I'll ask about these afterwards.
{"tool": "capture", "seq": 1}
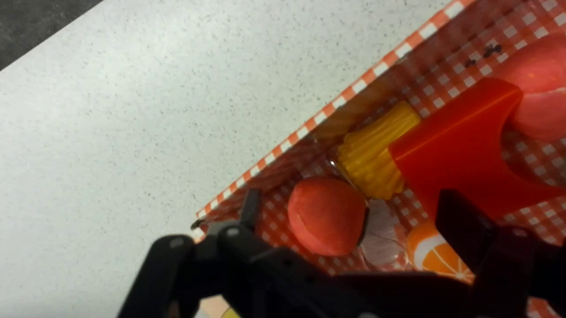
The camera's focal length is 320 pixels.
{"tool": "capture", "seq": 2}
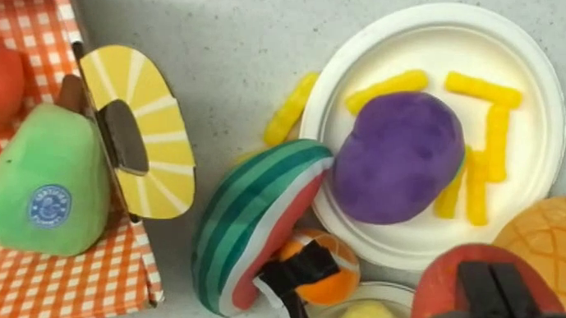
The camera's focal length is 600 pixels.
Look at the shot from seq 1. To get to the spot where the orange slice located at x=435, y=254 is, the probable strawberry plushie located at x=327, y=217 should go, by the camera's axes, 6.9 cm to the right, 2.6 cm down and 1.3 cm forward.
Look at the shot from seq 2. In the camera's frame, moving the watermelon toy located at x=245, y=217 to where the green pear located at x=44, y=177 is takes 9.4 cm to the left, 2.0 cm up and 3.1 cm back.
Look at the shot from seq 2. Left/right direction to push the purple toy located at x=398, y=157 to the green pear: left.
